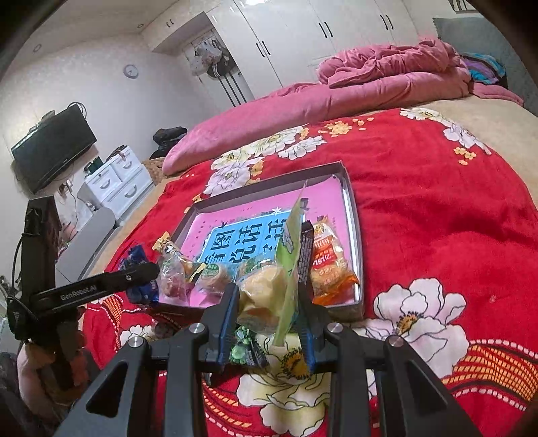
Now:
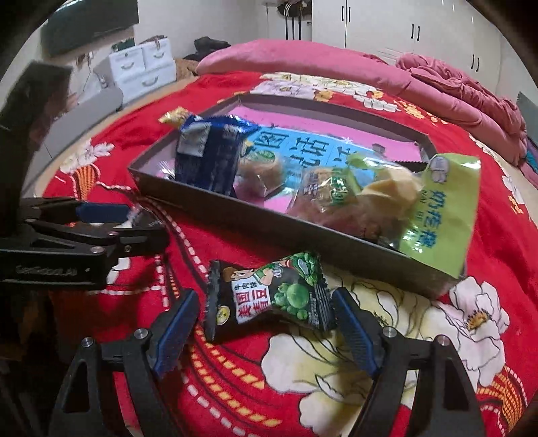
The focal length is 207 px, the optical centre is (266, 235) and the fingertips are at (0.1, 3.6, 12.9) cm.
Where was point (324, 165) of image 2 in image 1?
[257, 250]
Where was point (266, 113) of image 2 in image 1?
[218, 212]
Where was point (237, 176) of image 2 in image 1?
[201, 289]
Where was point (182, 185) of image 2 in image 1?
[173, 305]
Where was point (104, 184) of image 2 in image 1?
[128, 310]
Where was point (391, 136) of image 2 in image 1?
[313, 182]
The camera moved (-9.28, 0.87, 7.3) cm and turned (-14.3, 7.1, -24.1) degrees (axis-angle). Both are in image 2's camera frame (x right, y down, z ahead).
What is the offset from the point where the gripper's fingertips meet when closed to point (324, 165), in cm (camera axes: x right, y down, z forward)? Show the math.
In image 1: (257, 250)
Lens distortion: small
Without the rotation = (257, 250) rotated by (14.3, -7.1, 24.1) degrees = (237, 189)
Parallax in x = 237 − 324 = -87 px
Pixels from centre = 237 − 266 = -29 px
Depth = (focal length × move right − pixels from centre × move ahead) ÷ parallax = (207 × (-9.28) − (-29) × 7.3) ÷ (-87) = (-1920.96 − (-211.7)) ÷ (-87) = -1709.26 ÷ (-87) = 19.6 cm
Right of the camera ≈ 5.9 cm
Down from the camera ≈ -7.2 cm
Offset = (right, down, depth) − fingertips = (5.9, -7.2, 19.6) − (0.1, 3.6, 12.9) = (5.8, -10.8, 6.7) cm
Is that point where the fingertips would close? no
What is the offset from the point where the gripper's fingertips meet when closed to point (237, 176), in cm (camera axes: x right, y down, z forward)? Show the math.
In image 1: (201, 289)
Lens distortion: small
Without the rotation = (201, 289) rotated by (14.3, -7.1, 24.1) degrees = (167, 201)
Parallax in x = 167 − 237 = -70 px
Pixels from centre = 167 − 266 = -99 px
Depth = (focal length × move right − pixels from centre × move ahead) ÷ parallax = (207 × (-9.28) − (-99) × 7.3) ÷ (-70) = (-1920.96 − (-722.7)) ÷ (-70) = -1198.26 ÷ (-70) = 17.1 cm
Right of the camera ≈ -2.5 cm
Down from the camera ≈ -5.1 cm
Offset = (right, down, depth) − fingertips = (-2.5, -5.1, 17.1) − (0.1, 3.6, 12.9) = (-2.6, -8.7, 4.2) cm
Is that point where the fingertips would close? no
